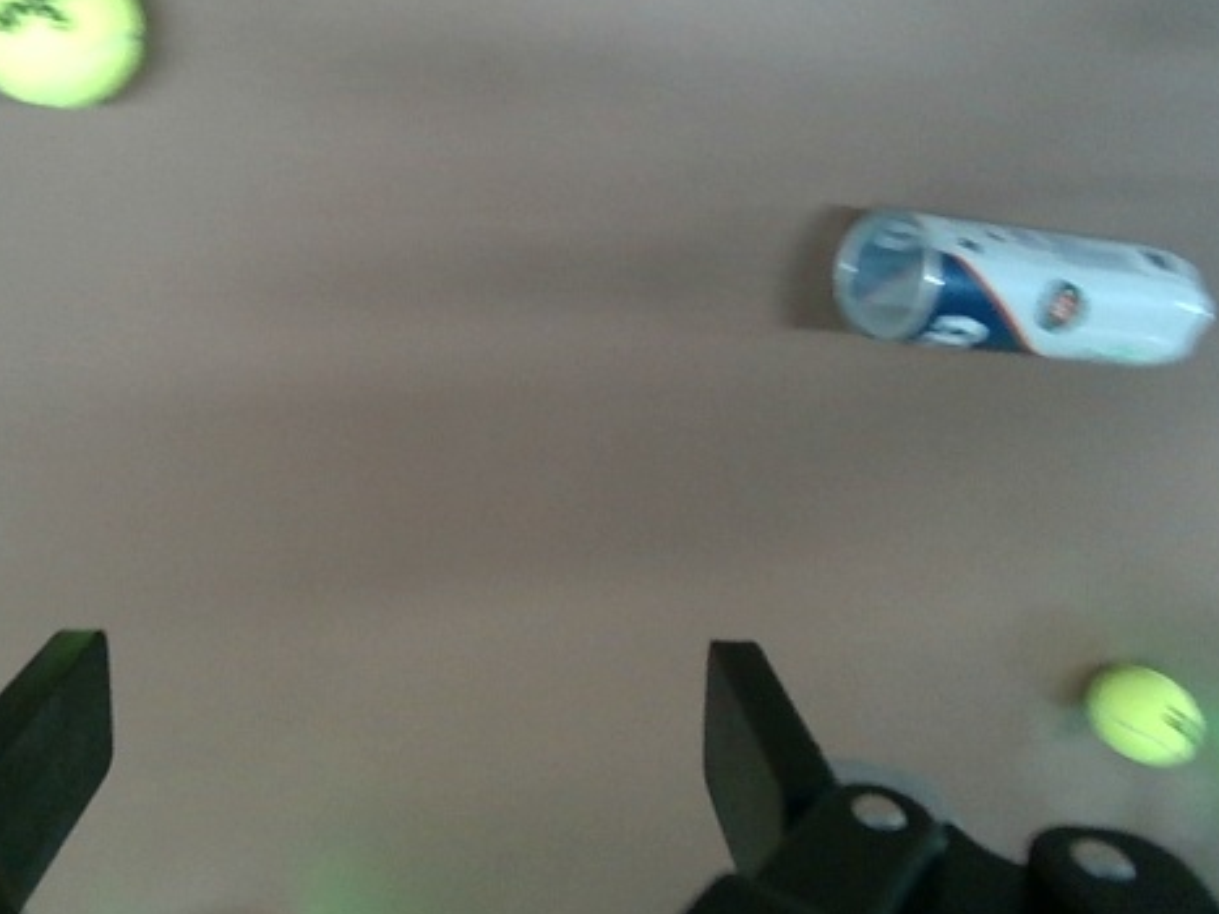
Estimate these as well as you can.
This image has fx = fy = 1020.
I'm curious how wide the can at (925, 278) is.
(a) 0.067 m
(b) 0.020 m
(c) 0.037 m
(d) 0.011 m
(a) 0.067 m
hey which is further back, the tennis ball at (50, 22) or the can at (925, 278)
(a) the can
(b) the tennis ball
(a) the can
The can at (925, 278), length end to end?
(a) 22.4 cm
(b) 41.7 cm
(a) 22.4 cm
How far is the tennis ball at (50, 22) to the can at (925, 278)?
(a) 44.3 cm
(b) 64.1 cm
(a) 44.3 cm
